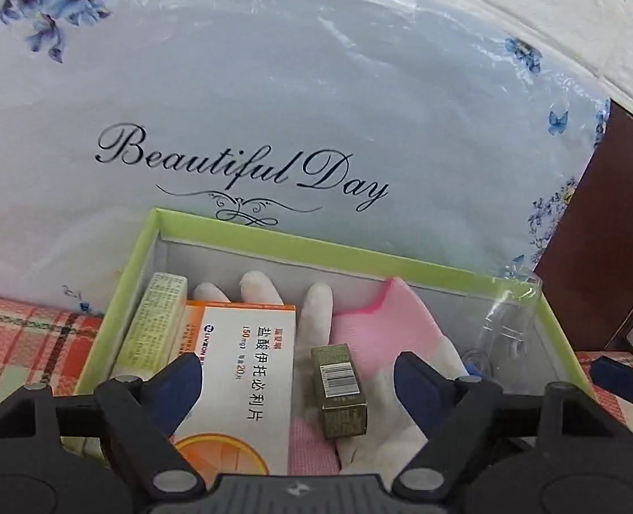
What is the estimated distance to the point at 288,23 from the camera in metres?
0.186

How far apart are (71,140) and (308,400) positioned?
7.76 inches

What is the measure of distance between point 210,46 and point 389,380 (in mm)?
200

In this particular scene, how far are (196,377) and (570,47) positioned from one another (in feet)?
1.001

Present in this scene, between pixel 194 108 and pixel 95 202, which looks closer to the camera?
pixel 194 108

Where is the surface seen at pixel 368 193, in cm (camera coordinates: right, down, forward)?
(3.2, -3.8, 25.1)

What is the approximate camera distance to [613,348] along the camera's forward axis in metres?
0.426

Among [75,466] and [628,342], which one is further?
[628,342]

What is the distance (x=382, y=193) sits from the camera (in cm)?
25.2

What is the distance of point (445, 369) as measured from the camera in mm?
218

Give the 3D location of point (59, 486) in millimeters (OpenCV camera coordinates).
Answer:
(-41, 37, 50)

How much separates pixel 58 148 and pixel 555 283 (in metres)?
0.392

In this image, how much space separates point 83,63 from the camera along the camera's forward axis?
0.579 feet

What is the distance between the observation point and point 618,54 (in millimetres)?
232

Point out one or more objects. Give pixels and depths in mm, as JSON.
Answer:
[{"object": "orange-and-white medicine box", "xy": [241, 378], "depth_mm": 201}, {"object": "green-rimmed box", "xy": [247, 237], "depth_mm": 249}, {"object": "gloves", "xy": [360, 327], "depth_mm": 274}, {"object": "small olive carton", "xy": [340, 392], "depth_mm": 208}]

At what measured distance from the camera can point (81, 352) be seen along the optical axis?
0.790 feet

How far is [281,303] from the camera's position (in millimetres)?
263

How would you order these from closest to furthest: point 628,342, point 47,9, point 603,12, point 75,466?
point 75,466
point 47,9
point 603,12
point 628,342
